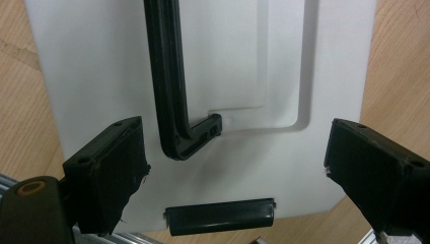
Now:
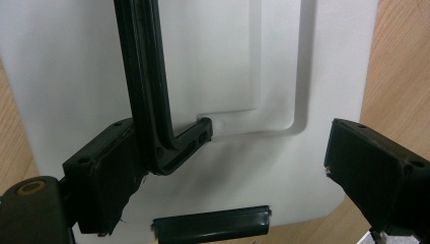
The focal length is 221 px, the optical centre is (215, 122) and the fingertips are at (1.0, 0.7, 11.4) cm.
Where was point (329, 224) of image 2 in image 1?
[332, 221]
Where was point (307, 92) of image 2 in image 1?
[310, 92]
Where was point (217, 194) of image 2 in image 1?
[225, 186]
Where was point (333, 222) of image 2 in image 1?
[336, 219]
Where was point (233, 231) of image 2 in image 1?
[240, 222]
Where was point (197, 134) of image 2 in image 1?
[209, 127]
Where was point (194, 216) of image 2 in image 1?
[204, 206]
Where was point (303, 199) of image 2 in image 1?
[306, 193]
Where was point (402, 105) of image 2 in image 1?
[402, 106]
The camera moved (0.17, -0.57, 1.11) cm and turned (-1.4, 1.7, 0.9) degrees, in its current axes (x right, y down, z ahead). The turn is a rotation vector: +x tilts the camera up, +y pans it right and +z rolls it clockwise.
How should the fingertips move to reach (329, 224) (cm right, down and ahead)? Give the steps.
Same point in image 1: (332, 221)
Lens distortion: small, but the point shifts too little to triangulate reliably
Estimated depth ≈ 17.5 cm
Right of the camera = (x − centre x) × depth / focal length = (329 − 215) × 17.5 / 221 = 9.0 cm
Down from the camera = (y − centre y) × depth / focal length = (224 − 122) × 17.5 / 221 = 8.1 cm
From the fingertips = (right, down, depth) − fingertips = (9.0, 8.1, 17.5) − (1.0, 0.7, 11.4) = (8.0, 7.4, 6.1) cm
Is that point where the fingertips would close? no
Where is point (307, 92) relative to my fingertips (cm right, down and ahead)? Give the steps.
Same point in image 1: (310, 92)
Lens distortion: small
With the camera's turn undone = (310, 92) rotated by (1.4, -1.7, -0.9) degrees = (302, 85)
Shift in y = 85 − 92 = -7 px, too small to triangulate
Estimated depth ≈ 11.9 cm
Right of the camera = (x − centre x) × depth / focal length = (307 − 215) × 11.9 / 221 = 5.0 cm
Down from the camera = (y − centre y) × depth / focal length = (92 − 122) × 11.9 / 221 = -1.6 cm
From the fingertips = (right, down, depth) − fingertips = (5.0, -1.6, 11.9) − (1.0, 0.7, 11.4) = (4.0, -2.3, 0.5) cm
Is that point where the fingertips would close? no
